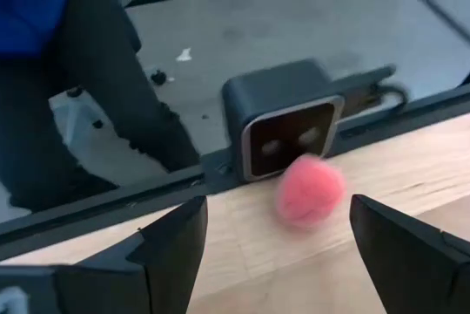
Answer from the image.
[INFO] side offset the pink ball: right: 0.6 inches
